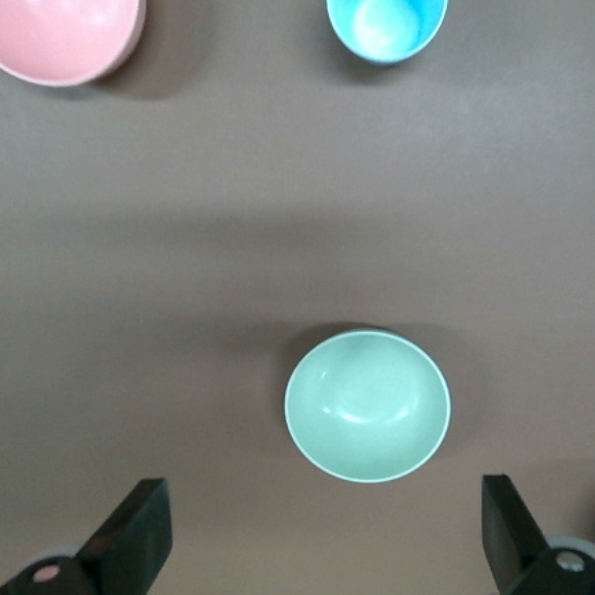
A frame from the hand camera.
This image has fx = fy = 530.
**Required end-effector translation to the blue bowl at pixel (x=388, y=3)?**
From the current fingertip position, the blue bowl at pixel (x=388, y=3) is reached by moving 3.3cm right, 24.9cm up and 26.7cm forward.

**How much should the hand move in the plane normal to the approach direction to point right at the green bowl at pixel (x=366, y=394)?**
In the tool frame, pointing the fingers straight at the green bowl at pixel (x=366, y=394) calls for a shift of 1.8cm right and 7.0cm down.

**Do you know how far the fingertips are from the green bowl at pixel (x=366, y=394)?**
The straight-line distance between the gripper tips and the green bowl at pixel (x=366, y=394) is 31.8cm.

